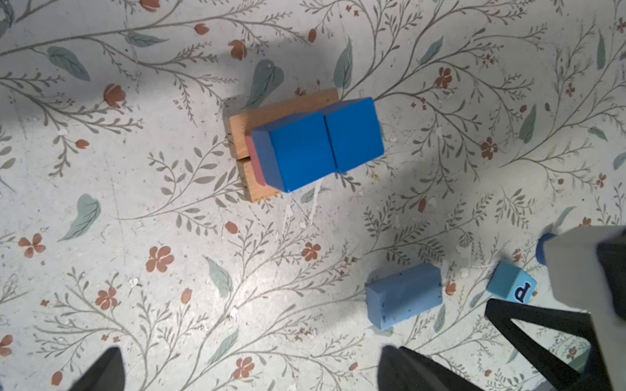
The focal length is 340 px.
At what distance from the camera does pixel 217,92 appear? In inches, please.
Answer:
7.8 inches.
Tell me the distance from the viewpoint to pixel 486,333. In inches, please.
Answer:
14.1 inches.
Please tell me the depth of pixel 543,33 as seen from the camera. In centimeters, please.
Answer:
32.9 centimeters.
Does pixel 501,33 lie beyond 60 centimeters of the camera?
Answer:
No.
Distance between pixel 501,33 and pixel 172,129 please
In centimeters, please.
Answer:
27.6 centimeters.
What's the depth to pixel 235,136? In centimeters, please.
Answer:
19.4 centimeters.
